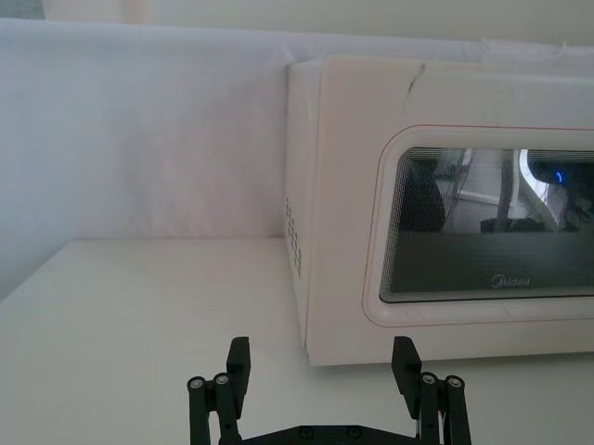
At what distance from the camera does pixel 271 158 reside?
53.7cm

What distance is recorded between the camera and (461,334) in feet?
1.006

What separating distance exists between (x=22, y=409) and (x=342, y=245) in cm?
28.0

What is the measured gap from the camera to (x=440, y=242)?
284mm

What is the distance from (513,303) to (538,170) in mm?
114

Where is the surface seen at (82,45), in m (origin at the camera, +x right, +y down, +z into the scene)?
(-0.274, -0.223, 0.458)

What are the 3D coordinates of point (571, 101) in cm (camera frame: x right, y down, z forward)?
(18.0, -8.1, 24.2)

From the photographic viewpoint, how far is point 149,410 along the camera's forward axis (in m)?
0.292

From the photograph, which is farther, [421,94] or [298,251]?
[298,251]

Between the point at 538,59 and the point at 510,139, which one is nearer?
the point at 510,139

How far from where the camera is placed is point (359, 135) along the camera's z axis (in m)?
0.237

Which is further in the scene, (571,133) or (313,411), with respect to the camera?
(313,411)

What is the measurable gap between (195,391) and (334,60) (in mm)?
192

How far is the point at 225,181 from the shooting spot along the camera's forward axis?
1.779ft

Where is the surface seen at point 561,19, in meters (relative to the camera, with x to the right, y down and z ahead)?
(0.442, -0.344, 0.618)

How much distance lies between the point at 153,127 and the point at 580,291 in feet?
1.692

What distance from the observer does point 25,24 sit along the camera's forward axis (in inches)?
17.58

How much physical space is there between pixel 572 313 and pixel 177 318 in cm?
37.3

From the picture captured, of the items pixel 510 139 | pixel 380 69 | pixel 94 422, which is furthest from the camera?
pixel 94 422

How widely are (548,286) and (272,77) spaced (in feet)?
1.301

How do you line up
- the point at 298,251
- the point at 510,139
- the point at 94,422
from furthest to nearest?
1. the point at 298,251
2. the point at 94,422
3. the point at 510,139

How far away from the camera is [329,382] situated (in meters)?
0.328

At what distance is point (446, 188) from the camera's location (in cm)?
26.7
